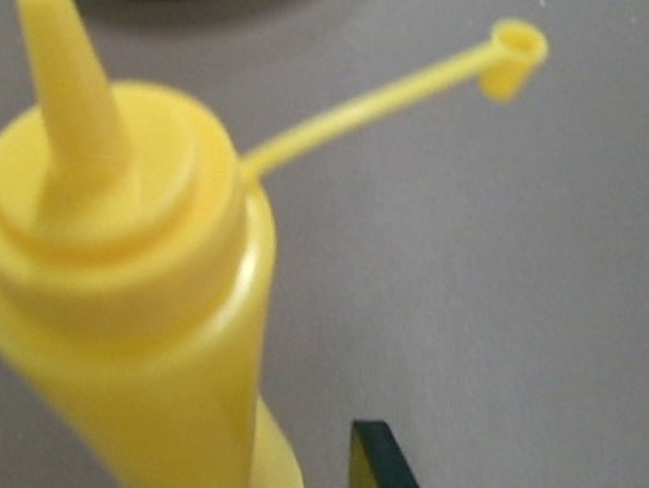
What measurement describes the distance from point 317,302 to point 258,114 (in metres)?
0.091

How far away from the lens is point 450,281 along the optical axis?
0.258m

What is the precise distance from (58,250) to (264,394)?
0.158 m

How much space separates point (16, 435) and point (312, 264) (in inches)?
4.42

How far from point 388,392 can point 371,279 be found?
0.132 ft

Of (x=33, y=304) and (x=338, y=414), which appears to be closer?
(x=33, y=304)

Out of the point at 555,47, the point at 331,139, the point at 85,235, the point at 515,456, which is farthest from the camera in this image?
the point at 555,47

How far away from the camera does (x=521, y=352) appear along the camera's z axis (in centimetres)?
24.4

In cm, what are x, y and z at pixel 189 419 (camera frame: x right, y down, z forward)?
(-2.1, 2.7, 11.5)

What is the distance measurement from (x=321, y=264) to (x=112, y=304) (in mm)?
175

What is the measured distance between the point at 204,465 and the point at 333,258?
5.30 inches

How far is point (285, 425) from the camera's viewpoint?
0.231 m

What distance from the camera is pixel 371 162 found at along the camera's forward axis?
0.945ft

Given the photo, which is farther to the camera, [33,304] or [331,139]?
[331,139]

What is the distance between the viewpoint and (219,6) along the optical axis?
34.5 centimetres

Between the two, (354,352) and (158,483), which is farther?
(354,352)

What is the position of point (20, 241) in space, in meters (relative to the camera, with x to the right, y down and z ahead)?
(-0.037, 0.000, 0.088)

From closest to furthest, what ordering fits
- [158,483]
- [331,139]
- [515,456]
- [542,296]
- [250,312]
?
1. [250,312]
2. [158,483]
3. [515,456]
4. [542,296]
5. [331,139]

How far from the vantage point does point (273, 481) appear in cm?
20.0

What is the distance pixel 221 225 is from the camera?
0.094 metres

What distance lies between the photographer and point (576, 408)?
0.768ft

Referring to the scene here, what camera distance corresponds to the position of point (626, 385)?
238 millimetres

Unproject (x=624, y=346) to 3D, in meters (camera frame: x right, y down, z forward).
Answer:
(0.090, 0.030, 0.245)
